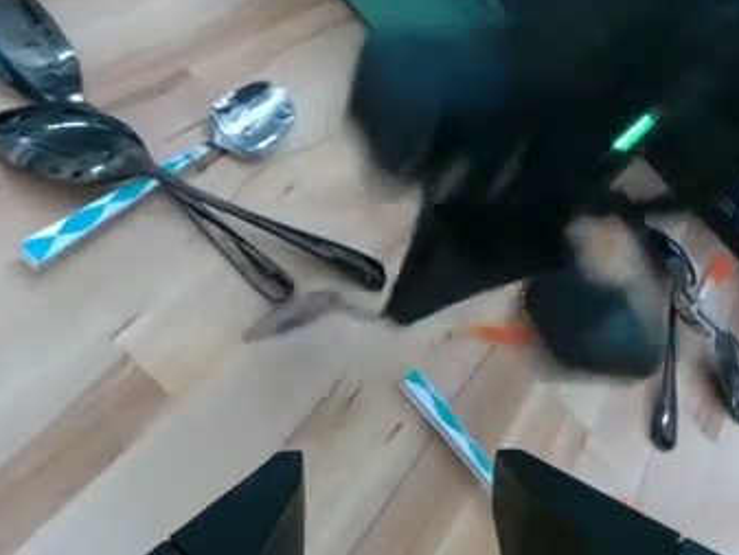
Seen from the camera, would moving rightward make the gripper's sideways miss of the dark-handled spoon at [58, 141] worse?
Yes
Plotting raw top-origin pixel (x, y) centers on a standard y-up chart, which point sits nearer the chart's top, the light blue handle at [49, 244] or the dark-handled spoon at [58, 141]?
The light blue handle
